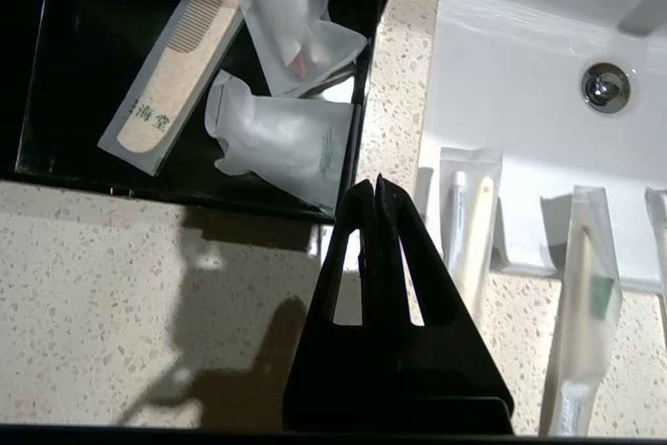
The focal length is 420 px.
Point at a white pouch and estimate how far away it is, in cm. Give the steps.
Pixel: (279, 134)
Opposite edges: (205, 124), (343, 160)
Size in pixels = √((343 − 205)² + (160 − 124)²) = 143 px
True size ≈ 8.2 cm
Depth = focal length × true size ÷ size in pixels = 420 × 8.2 ÷ 143 = 24.1 cm
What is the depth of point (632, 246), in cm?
30.2
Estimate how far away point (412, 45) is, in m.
0.301
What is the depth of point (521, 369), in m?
0.280
